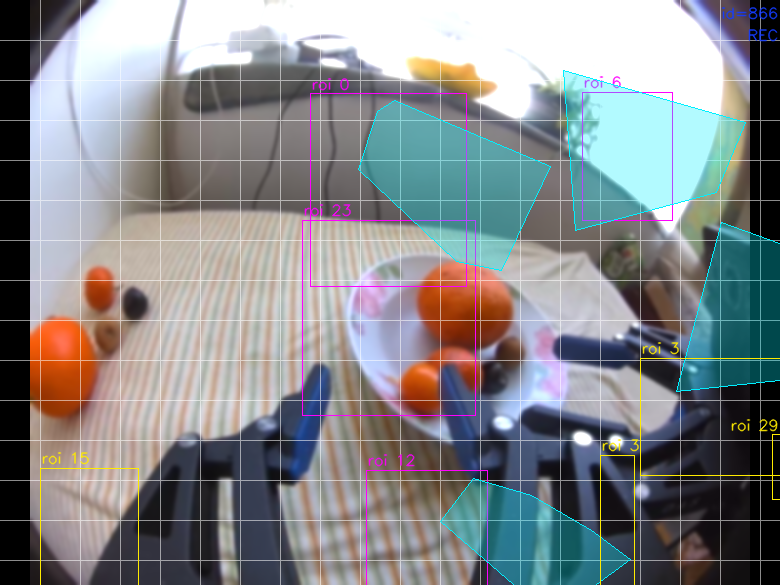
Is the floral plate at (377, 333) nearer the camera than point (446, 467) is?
no
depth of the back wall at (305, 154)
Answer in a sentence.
In camera coordinates, the back wall at (305, 154) has a depth of 0.387m.
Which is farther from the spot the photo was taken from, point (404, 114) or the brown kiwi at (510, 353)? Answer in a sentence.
Ranking point (404, 114) and the brown kiwi at (510, 353) by depth, the farther comes out as point (404, 114).
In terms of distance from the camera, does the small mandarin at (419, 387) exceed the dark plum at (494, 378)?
no
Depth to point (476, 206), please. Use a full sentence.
The distance between the camera and point (476, 206) comes out to 0.523m.
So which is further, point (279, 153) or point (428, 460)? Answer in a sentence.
Between point (279, 153) and point (428, 460), the object deeper in the scene is point (279, 153).
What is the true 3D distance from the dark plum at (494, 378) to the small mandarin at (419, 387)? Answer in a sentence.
The vector from the dark plum at (494, 378) to the small mandarin at (419, 387) has a length of 0.064m.
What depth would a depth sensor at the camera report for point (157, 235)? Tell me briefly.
Point (157, 235) has a depth from the camera of 0.234m.
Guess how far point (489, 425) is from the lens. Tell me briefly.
The camera sees point (489, 425) at a depth of 0.073m.
